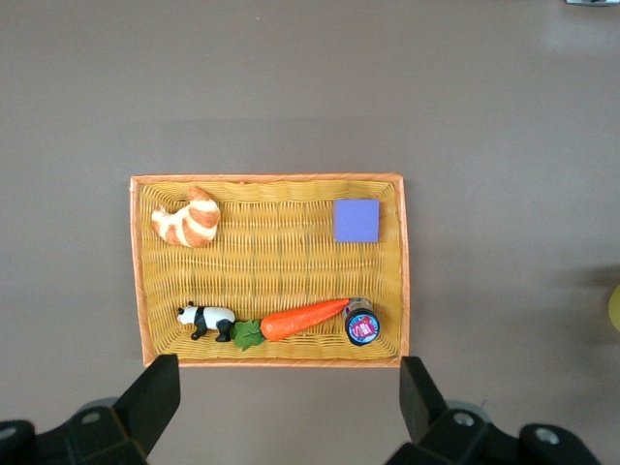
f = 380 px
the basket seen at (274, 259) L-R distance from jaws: 5.2 centimeters to the left
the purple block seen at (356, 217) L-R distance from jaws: 7.1 centimeters to the right
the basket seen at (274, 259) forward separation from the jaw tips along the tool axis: 43.8 centimeters
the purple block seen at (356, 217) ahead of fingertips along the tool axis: 37.7 centimeters
